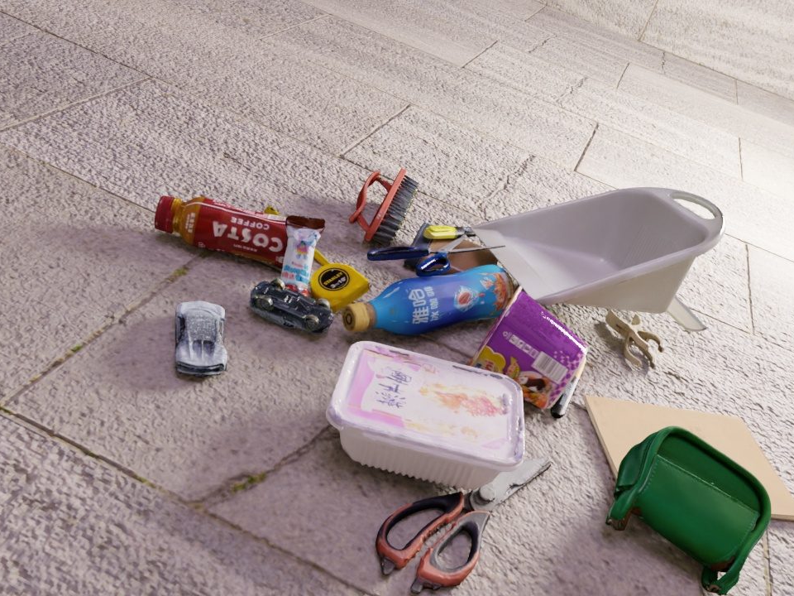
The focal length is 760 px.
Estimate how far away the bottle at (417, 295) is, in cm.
86.2
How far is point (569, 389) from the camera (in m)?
0.85
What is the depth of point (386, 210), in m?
0.98
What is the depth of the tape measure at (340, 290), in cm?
86.1
